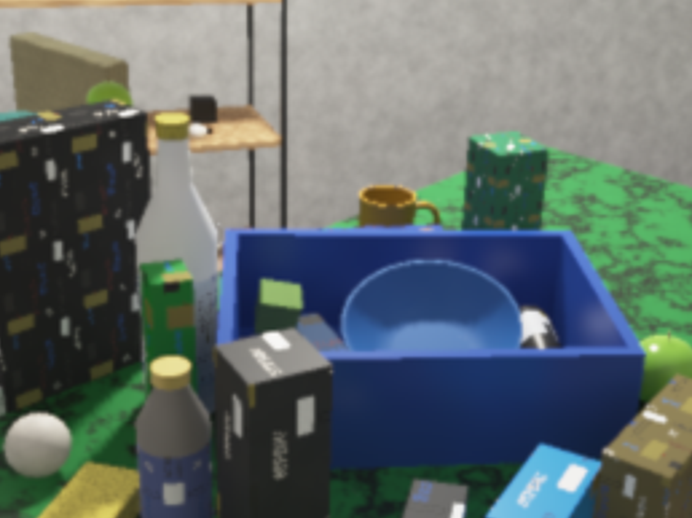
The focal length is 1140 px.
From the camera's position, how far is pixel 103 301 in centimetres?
120.3

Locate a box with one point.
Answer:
[663,471]

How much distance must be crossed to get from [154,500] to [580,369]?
0.404m

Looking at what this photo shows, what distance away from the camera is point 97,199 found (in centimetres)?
115.9

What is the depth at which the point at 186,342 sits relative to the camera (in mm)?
1066

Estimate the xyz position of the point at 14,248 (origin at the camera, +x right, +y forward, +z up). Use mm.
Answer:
(-308, 1110, 9)

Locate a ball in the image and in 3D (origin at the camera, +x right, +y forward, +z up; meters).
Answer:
[38,446], at (-0.269, 1.037, -0.167)

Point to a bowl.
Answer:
(430, 309)

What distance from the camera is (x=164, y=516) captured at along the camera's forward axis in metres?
0.948

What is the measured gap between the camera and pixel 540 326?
4.111ft

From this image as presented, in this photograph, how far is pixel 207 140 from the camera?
2156mm

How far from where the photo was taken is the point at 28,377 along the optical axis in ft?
3.829

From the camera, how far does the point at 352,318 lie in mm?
1180

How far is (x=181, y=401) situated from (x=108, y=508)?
0.125 meters

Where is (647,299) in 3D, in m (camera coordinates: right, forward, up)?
(0.390, 1.439, -0.052)
